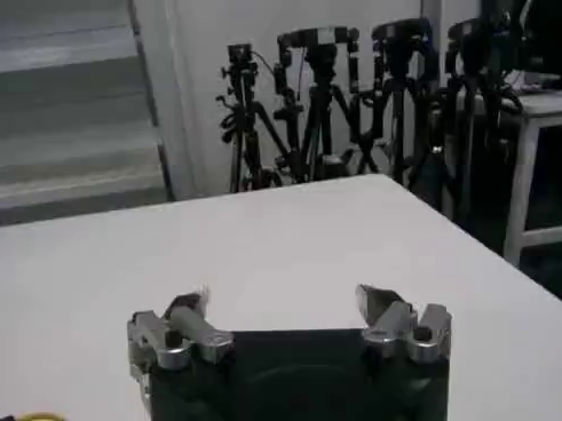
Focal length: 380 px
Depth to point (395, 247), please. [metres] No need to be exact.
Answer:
0.5 m
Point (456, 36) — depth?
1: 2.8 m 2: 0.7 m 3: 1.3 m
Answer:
3
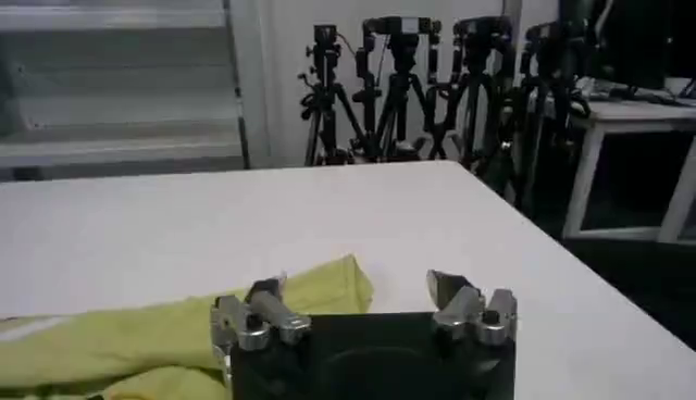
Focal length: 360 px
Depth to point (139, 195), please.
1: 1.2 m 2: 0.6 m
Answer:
2
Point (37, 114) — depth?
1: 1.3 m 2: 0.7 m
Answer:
1
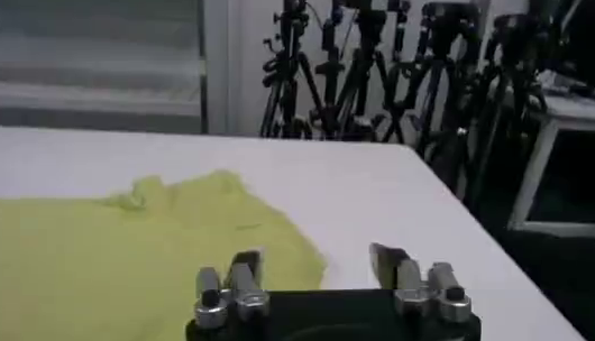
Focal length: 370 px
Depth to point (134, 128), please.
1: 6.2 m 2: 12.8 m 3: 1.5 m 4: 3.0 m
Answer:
3
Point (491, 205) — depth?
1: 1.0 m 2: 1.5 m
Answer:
2
